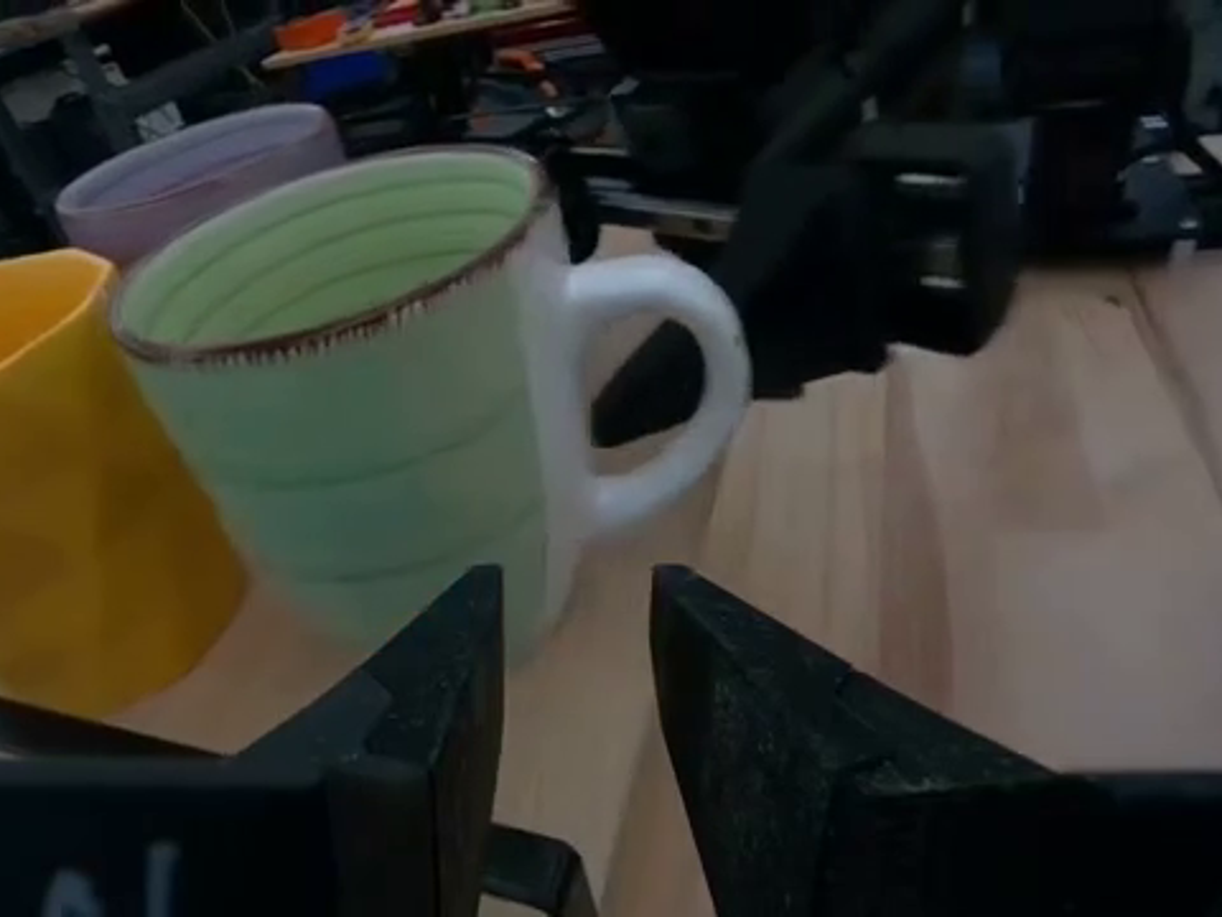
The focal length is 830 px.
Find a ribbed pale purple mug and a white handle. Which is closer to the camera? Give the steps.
Ribbed pale purple mug: pixel (148, 205), depth: about 21.1 cm
White handle: pixel (637, 284), depth: about 15.5 cm
Compare the depths: 15.5 < 21.1
Closer to the camera: white handle
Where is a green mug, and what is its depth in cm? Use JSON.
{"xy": [352, 329], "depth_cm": 12.5}
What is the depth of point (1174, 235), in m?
0.50
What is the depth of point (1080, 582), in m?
0.35
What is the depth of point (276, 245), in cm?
17.8
